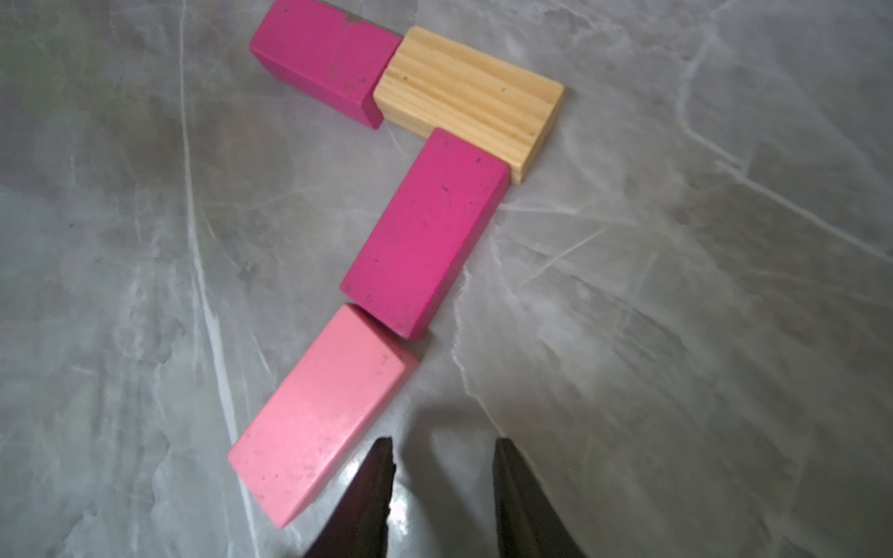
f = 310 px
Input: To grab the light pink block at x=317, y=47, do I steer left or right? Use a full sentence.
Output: Measured against the claw, the light pink block at x=317, y=47 lies left.
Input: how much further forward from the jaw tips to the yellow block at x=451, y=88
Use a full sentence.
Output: Depth-wise, along the approach, the yellow block at x=451, y=88 lies in front of the fingers by 2.3 in.
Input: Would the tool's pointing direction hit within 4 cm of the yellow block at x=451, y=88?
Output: no
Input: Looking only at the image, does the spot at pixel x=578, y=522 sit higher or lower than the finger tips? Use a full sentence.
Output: In the image, the spot at pixel x=578, y=522 appears lower than the finger tips.
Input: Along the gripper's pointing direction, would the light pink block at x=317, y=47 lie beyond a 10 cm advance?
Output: no
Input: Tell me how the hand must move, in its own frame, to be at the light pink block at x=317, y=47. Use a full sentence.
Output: Measured from the fingertips in gripper coordinates, the light pink block at x=317, y=47 lies 1.9 in left, 4.2 in up and 3.1 in forward.
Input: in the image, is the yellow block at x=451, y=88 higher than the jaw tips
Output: Yes.
